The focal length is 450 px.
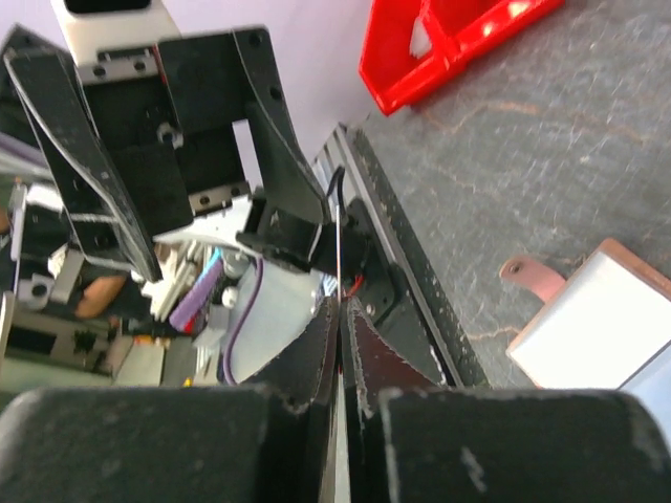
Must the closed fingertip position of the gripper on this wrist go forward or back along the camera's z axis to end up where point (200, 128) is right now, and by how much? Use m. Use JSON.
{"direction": "forward", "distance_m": 0.106}

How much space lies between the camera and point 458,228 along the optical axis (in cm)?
43.0

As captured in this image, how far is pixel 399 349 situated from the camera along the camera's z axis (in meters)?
0.438

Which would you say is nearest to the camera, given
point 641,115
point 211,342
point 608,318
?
point 608,318

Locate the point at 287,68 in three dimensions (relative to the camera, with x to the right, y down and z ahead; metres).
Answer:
(-0.073, -0.281, 0.698)

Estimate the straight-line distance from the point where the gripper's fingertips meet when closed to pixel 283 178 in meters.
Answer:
0.116

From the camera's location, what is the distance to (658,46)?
315mm

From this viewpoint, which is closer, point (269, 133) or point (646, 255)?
point (269, 133)

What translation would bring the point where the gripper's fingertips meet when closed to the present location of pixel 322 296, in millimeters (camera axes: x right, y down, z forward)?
(-19, 42, 460)

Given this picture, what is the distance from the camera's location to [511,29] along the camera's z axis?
43.2 centimetres

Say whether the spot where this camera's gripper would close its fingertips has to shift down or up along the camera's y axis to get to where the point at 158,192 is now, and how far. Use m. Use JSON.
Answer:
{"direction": "up", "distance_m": 0.050}

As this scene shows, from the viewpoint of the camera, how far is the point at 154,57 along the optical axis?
246 millimetres

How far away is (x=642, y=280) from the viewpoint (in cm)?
25.4

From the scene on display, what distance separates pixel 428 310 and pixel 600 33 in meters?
0.279

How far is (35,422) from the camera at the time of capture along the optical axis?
33 mm

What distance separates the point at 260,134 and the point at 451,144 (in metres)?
0.291

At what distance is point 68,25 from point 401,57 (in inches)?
17.85

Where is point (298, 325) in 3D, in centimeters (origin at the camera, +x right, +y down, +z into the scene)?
(-5.2, 10.5, 64.4)

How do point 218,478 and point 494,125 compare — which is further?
point 494,125

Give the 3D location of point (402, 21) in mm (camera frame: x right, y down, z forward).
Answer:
(91, -312, 610)

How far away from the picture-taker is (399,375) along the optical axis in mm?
81

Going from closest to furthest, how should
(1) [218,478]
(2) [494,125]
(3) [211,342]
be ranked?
(1) [218,478] < (2) [494,125] < (3) [211,342]

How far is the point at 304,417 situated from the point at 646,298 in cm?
27.6

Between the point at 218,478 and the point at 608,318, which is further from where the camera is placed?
the point at 608,318

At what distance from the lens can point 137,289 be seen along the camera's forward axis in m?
1.517

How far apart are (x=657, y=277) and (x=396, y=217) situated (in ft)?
0.977
